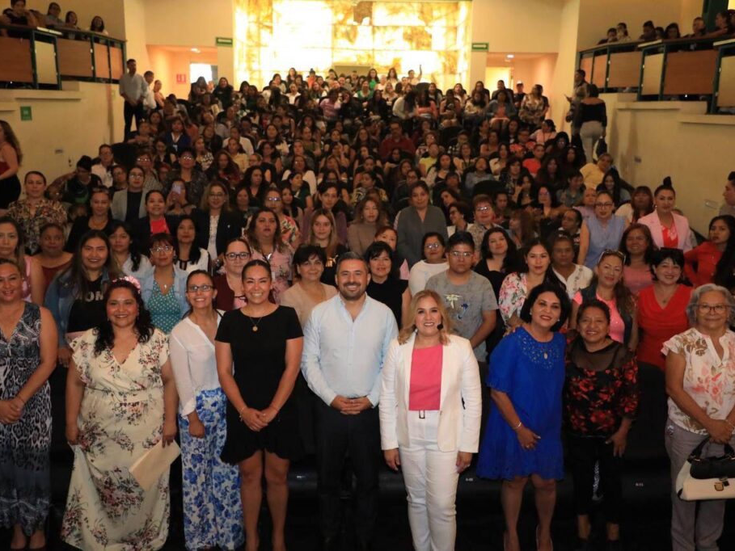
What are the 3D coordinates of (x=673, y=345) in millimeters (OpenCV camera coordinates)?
(1670, 381, 3894)

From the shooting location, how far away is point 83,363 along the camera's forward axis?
376 centimetres

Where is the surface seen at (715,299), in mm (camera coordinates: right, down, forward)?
(1870, 128, 3834)

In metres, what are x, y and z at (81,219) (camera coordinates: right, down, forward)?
(-2.43, -0.48, 6.12)

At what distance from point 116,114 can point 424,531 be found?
13651 millimetres

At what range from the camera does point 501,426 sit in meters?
3.90

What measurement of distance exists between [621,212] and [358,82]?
12.6m

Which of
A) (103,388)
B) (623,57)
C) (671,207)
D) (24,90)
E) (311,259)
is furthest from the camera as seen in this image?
(623,57)

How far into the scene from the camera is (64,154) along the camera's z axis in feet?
39.6

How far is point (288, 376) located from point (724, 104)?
7.51 metres

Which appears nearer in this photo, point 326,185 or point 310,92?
point 326,185

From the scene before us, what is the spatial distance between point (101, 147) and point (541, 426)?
7104mm

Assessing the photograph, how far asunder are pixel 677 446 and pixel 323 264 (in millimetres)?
2363

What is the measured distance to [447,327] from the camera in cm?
369

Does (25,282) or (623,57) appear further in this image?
(623,57)

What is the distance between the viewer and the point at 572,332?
4163mm

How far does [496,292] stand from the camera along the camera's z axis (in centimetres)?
510

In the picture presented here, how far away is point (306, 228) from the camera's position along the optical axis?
7.34 m

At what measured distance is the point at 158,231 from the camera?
6084mm

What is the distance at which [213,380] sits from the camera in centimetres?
388

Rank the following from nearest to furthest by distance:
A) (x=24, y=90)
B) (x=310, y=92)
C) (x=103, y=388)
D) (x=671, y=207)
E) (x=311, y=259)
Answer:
(x=103, y=388) < (x=311, y=259) < (x=671, y=207) < (x=24, y=90) < (x=310, y=92)

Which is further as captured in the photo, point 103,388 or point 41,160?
point 41,160

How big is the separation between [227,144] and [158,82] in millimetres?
6406
